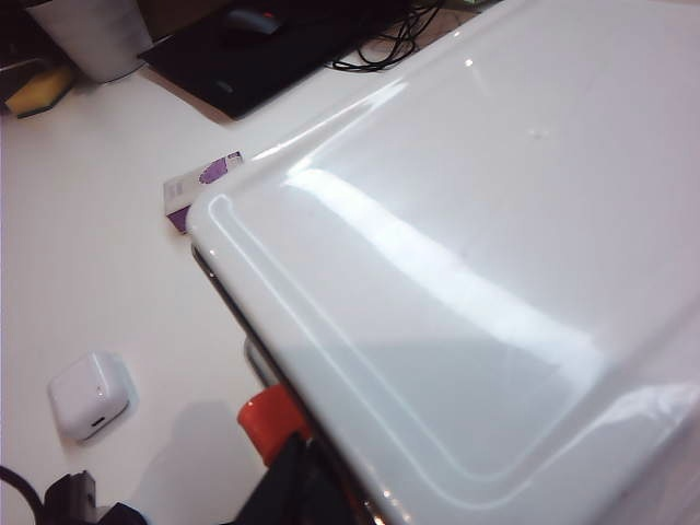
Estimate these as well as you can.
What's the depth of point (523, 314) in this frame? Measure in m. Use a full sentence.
Seen from the camera, point (523, 314) lies at a depth of 0.093 meters.
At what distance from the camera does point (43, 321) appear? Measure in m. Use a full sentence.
From where the picture was taken, point (43, 321) is about 0.408 meters away.
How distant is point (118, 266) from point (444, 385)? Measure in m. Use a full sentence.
Point (118, 266) lies at a distance from point (444, 385) of about 0.411 meters.
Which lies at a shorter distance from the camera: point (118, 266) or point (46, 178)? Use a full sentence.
Of point (46, 178) and point (118, 266), the one nearer the lens is point (118, 266).
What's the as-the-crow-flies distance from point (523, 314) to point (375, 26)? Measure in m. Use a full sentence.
The vector from point (523, 314) to point (375, 26) has a length of 0.619 meters.
